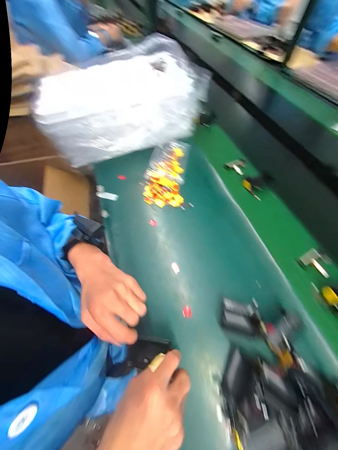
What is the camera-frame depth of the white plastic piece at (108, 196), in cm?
48.4
